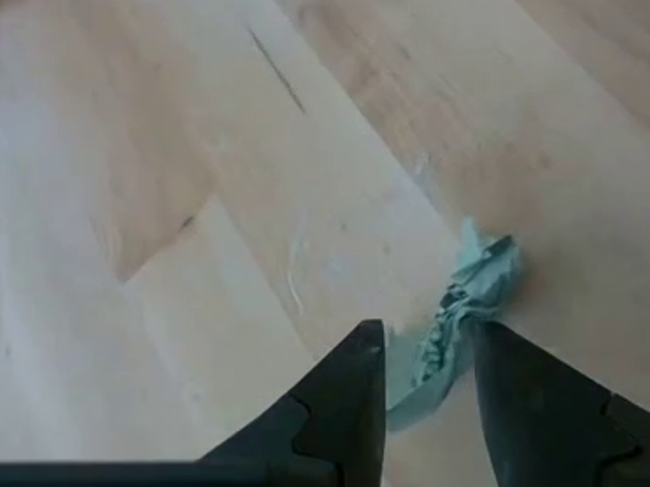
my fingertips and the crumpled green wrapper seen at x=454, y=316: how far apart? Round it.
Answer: 1 centimeter
